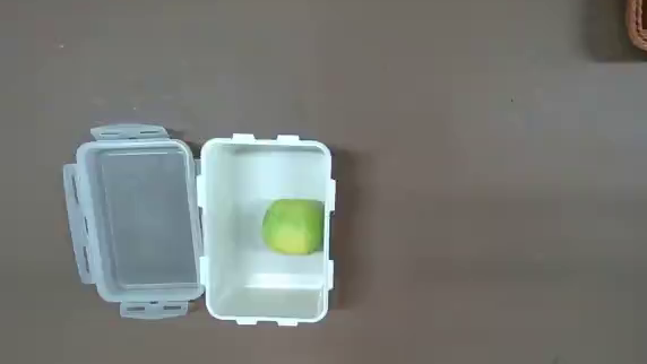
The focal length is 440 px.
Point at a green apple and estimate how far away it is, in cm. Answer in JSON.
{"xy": [292, 226], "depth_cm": 53.4}
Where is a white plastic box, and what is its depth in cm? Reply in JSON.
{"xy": [137, 192], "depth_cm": 60.9}
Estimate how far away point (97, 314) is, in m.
0.64
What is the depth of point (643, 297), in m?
0.65
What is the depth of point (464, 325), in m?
0.65
